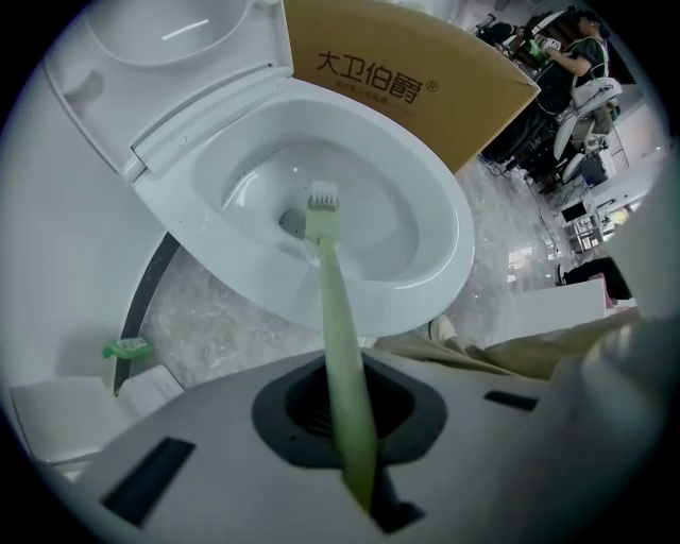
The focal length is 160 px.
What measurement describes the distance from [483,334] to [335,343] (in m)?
0.941

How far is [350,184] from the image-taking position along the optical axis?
334 millimetres

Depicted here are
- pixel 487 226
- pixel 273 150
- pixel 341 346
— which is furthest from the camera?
pixel 487 226

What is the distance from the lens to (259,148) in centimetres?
24.6

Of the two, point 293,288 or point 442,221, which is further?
point 442,221

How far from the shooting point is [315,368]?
0.076 metres

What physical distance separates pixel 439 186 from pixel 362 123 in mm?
162

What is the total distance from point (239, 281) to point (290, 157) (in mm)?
332

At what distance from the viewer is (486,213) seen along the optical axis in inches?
30.64

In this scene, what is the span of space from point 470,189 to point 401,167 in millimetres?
989

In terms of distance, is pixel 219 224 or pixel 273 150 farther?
pixel 273 150

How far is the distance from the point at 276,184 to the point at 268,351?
507 mm

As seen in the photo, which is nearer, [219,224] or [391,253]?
[219,224]

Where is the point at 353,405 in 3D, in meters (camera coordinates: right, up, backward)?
(0.006, -0.066, -0.065)

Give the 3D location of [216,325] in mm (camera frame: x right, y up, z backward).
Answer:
(-446, -195, -470)

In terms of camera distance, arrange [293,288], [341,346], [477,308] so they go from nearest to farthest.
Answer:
[341,346] → [293,288] → [477,308]

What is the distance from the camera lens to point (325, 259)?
13.1cm

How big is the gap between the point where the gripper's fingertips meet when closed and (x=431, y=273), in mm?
112

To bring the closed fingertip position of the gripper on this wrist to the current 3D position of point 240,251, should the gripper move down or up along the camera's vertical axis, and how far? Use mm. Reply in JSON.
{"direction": "up", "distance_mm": 72}

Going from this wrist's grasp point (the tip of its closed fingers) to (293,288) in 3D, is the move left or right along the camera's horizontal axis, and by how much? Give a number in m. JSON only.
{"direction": "left", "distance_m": 0.048}

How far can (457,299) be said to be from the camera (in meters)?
0.636

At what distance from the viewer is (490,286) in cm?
67.7

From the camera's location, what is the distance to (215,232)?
0.131m

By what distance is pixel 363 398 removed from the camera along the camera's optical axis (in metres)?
0.068

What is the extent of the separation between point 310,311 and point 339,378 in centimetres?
6.4

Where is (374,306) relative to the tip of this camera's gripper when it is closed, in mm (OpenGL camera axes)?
(22, 22, -29)

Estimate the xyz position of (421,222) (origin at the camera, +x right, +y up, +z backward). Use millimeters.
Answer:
(129, 78, -237)
